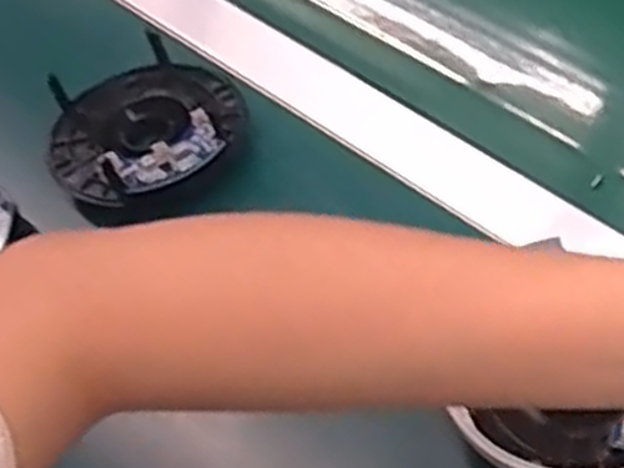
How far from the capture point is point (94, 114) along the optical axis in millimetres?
564

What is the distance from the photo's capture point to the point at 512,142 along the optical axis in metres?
0.68

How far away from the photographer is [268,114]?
55.4 cm

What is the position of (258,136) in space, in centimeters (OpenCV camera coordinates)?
(-2.6, -5.3, 56.2)

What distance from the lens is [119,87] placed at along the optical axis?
1.852ft

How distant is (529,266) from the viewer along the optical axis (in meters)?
0.28

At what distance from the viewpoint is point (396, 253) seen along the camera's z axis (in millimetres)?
279

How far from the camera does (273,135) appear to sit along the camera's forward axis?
0.57 meters

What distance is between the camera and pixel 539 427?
372 millimetres

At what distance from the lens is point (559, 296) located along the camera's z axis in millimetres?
271

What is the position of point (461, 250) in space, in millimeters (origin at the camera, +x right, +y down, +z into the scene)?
(45, 5, 282)

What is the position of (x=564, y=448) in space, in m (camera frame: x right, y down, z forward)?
(0.102, 0.087, 0.367)
